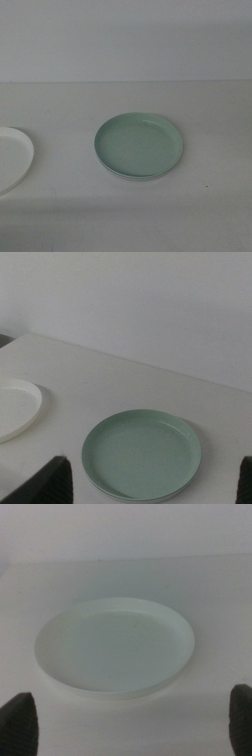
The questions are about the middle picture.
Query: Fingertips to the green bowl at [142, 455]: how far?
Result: around 42.2 centimeters
